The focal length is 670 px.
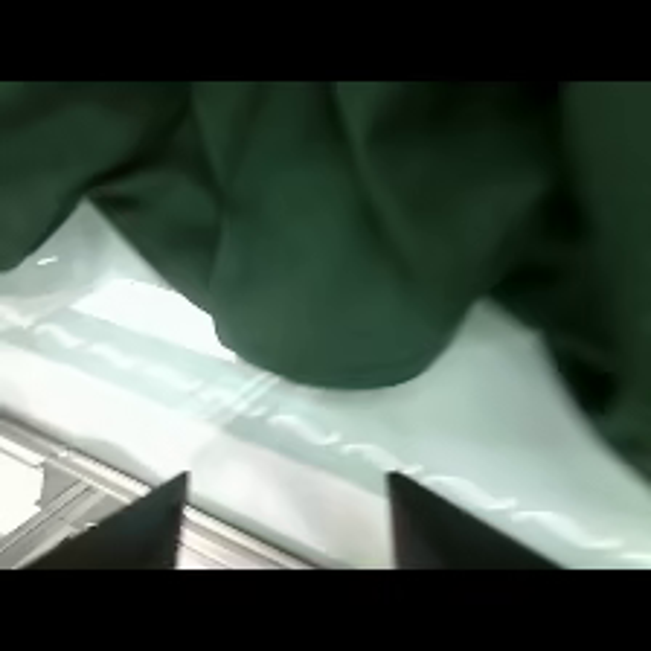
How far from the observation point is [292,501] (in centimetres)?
31.8

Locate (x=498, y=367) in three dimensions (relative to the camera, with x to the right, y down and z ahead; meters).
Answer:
(0.075, 0.002, 0.230)

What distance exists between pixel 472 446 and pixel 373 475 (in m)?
0.049

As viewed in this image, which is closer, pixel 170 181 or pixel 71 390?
pixel 170 181

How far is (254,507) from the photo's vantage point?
0.334 metres

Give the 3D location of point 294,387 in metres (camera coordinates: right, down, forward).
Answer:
(0.005, 0.011, 0.282)

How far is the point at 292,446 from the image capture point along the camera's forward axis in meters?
0.300

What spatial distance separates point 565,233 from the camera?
0.197 metres

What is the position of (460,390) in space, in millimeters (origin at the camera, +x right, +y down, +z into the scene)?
(65, 11, 243)

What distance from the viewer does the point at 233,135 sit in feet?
0.750

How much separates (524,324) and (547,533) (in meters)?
0.087

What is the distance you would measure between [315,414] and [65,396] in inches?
6.44

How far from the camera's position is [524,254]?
0.205 meters

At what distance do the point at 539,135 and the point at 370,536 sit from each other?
0.186 meters

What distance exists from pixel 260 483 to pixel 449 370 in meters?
0.123

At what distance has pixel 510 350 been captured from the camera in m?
0.225

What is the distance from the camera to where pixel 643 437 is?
21.0 cm

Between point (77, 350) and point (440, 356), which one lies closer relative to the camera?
point (440, 356)

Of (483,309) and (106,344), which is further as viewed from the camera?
(106,344)

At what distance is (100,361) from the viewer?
0.344 meters

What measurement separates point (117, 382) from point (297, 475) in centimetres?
10.8
